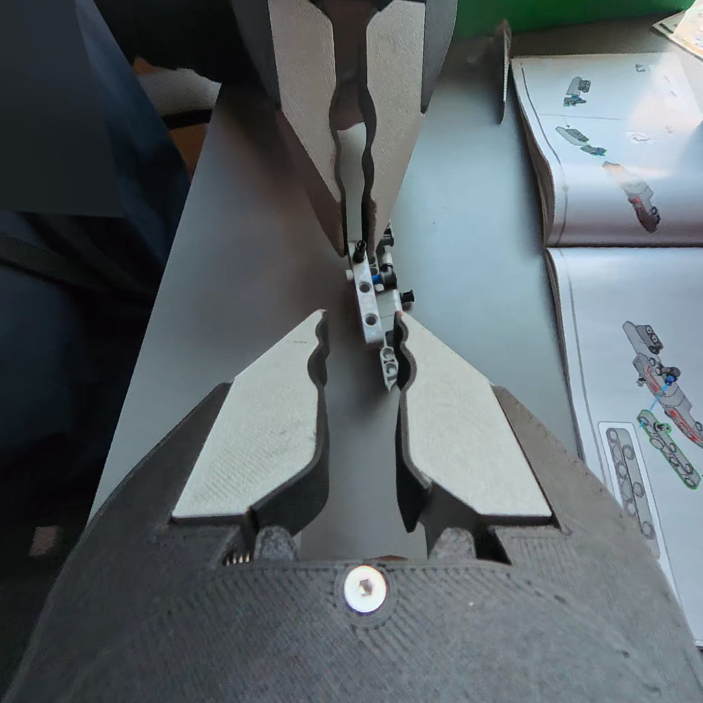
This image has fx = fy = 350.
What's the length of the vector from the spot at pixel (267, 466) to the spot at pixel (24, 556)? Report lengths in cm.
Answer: Around 29.1 centimeters, point to point.
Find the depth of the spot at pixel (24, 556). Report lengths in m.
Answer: The depth is 0.247 meters.
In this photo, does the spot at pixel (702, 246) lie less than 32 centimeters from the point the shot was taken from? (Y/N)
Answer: Y
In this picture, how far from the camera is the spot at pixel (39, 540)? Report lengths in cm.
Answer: Its depth is about 25.4 centimeters.
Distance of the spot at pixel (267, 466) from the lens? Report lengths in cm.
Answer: 7.3 centimeters, roughly.
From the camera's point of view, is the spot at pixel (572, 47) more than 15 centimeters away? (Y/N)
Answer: Y
